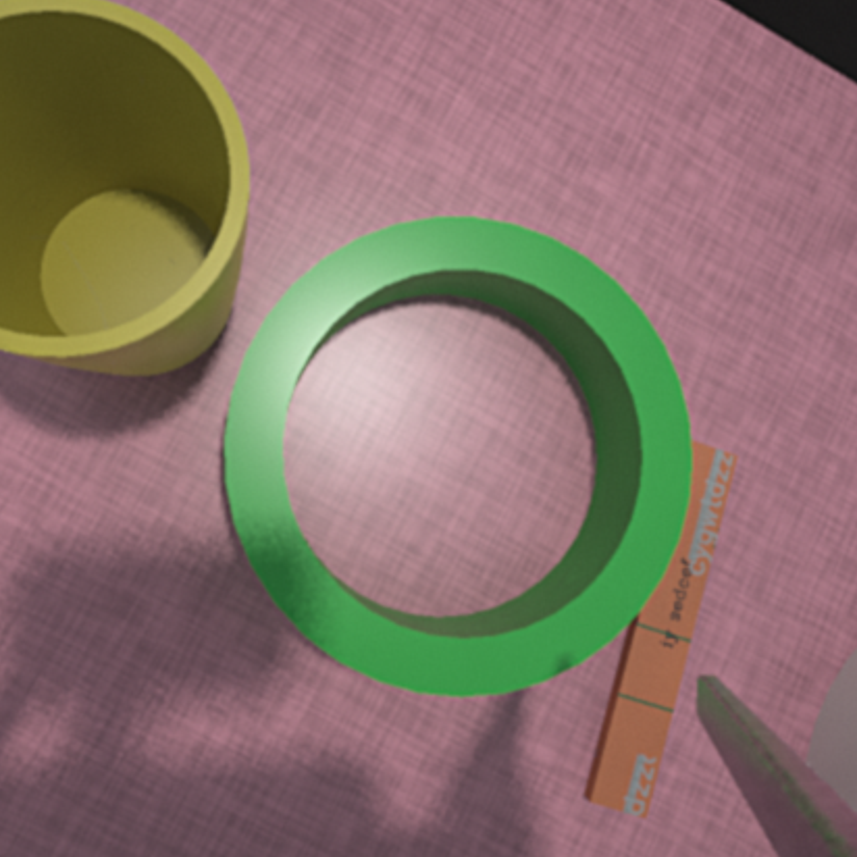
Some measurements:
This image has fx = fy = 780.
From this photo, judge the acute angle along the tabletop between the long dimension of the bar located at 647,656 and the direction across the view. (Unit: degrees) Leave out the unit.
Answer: 72
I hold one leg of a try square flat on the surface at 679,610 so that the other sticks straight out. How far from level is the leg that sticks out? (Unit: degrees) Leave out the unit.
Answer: 90
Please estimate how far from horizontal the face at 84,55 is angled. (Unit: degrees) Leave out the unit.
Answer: 87
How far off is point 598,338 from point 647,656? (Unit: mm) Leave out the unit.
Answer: 76
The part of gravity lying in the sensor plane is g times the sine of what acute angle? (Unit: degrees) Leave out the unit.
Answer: 12
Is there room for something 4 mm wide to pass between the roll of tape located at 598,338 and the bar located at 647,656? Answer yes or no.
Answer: yes
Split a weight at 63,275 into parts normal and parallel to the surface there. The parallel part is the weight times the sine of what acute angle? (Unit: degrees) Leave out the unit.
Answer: 0
